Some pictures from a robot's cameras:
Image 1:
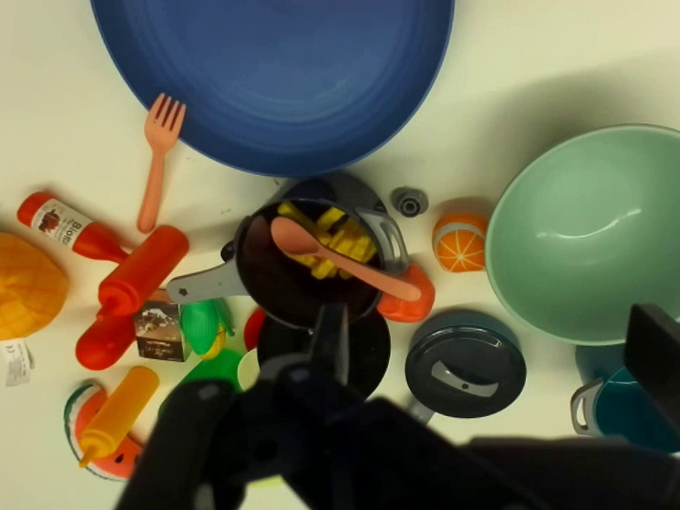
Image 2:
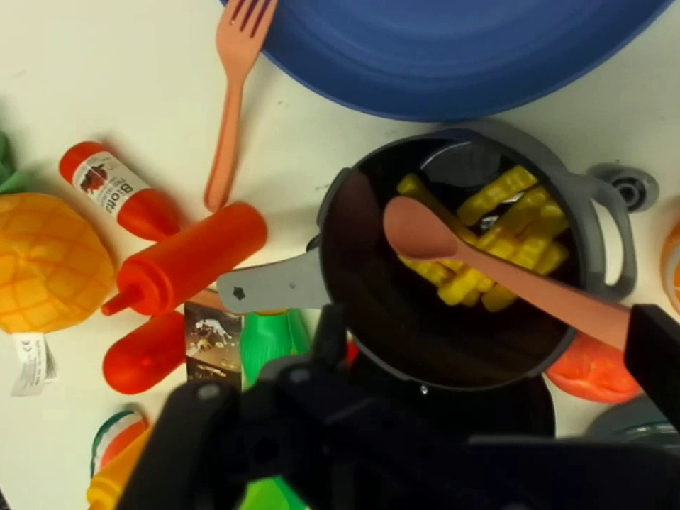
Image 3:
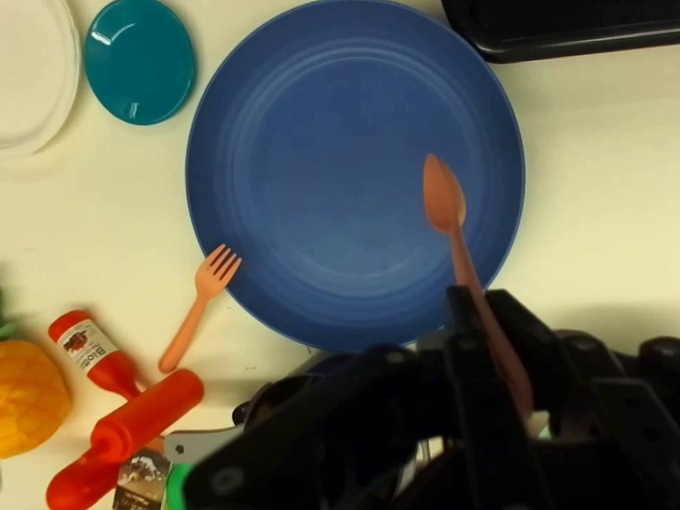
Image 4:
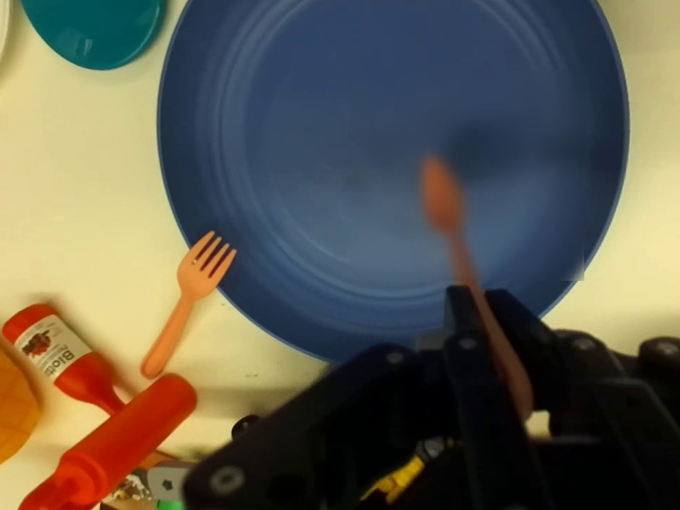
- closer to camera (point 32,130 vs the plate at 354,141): plate at 354,141
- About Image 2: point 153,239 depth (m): 0.353
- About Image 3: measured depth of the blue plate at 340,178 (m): 0.399
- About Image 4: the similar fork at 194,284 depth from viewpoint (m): 0.320
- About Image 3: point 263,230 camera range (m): 0.421
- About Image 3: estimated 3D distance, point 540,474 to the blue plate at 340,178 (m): 0.338
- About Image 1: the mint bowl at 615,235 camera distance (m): 0.403
